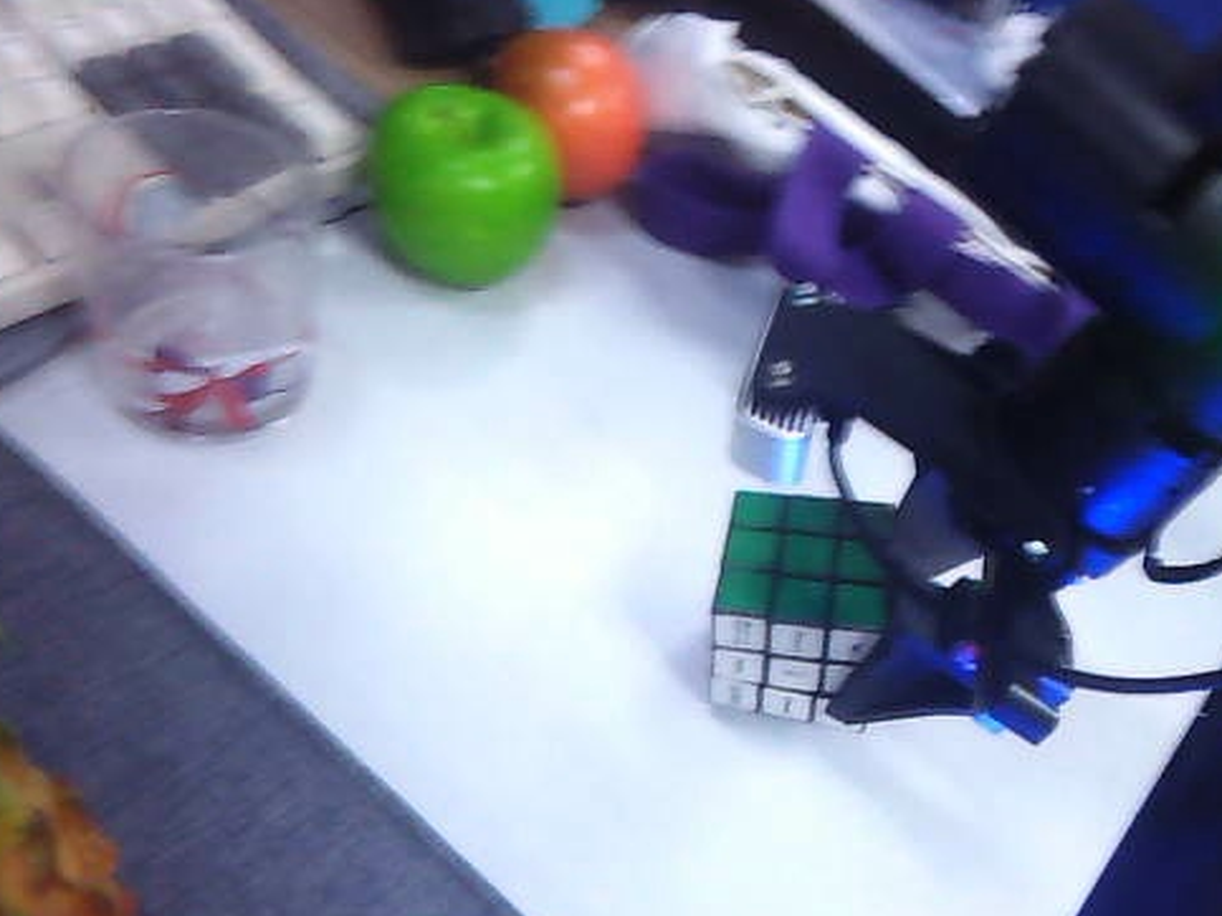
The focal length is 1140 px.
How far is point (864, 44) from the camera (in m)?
0.611
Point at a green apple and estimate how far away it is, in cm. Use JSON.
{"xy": [461, 180], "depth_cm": 46.4}
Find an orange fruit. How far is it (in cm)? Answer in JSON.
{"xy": [585, 107], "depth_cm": 52.3}
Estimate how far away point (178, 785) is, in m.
0.323
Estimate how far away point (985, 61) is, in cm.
67.4
